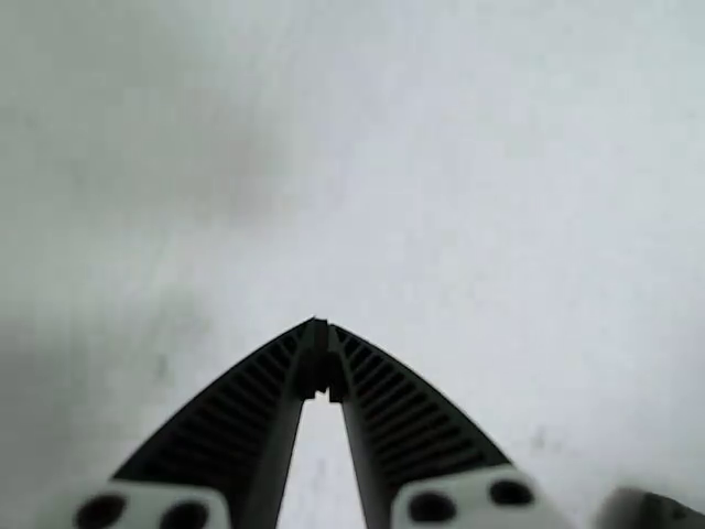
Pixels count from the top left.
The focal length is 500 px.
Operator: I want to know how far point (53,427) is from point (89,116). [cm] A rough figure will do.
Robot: 10 centimetres.
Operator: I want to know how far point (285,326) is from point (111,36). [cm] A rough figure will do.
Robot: 10 centimetres.
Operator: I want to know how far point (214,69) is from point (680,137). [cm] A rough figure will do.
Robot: 16 centimetres.
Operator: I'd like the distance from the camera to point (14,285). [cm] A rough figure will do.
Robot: 15 centimetres.
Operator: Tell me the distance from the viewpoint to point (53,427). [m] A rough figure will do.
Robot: 0.16 metres.
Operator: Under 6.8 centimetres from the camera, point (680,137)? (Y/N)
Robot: N.
